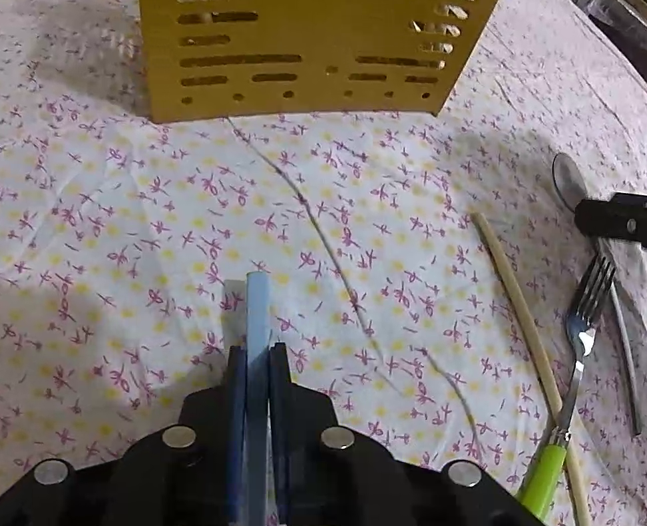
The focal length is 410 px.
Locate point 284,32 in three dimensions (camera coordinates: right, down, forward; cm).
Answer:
(-1.2, -8.9, 14.2)

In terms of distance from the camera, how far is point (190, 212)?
0.483ft

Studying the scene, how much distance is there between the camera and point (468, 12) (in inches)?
5.97

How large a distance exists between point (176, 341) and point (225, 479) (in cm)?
6.6

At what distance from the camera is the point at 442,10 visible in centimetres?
15.0

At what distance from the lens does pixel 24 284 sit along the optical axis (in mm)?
118

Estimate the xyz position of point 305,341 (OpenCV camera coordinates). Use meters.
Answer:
(-0.006, 0.027, 0.139)

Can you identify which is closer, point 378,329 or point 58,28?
point 378,329

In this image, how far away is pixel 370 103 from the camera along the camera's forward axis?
0.192 m

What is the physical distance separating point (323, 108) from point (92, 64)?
0.119 m

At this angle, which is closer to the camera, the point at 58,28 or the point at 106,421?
the point at 106,421

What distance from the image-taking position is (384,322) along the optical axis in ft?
0.488

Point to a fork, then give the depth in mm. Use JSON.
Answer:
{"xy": [582, 340], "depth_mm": 171}

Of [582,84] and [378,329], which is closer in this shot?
[378,329]

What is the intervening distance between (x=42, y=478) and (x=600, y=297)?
0.783ft

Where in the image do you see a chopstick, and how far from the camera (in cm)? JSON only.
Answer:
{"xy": [522, 320], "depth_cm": 16.6}

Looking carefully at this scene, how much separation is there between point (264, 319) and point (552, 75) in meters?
0.305

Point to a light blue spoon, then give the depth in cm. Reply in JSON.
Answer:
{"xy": [257, 313], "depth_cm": 13.2}

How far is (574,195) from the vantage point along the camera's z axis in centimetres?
21.2

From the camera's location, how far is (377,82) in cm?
18.0
